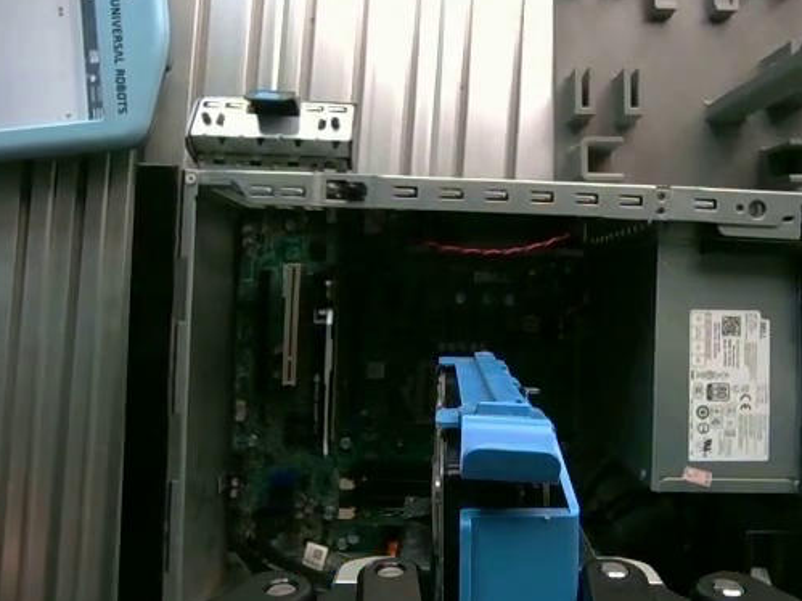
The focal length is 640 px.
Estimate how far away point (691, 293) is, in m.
0.33
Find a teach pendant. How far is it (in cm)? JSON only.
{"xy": [37, 7], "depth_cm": 43.7}
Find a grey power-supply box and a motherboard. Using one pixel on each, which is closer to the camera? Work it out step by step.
Grey power-supply box: pixel (728, 360), depth ≈ 32.5 cm
Motherboard: pixel (360, 360), depth ≈ 45.4 cm
Depths: 32.5 < 45.4
Answer: grey power-supply box
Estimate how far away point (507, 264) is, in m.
0.46
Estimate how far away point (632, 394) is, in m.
0.36
